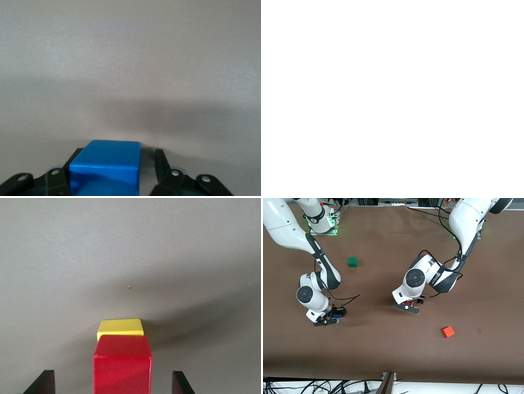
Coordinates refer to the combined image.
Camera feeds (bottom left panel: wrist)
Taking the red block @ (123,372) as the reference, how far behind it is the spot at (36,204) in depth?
approximately 68 mm
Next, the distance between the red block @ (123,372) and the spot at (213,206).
approximately 214 mm
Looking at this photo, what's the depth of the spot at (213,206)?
approximately 240 mm
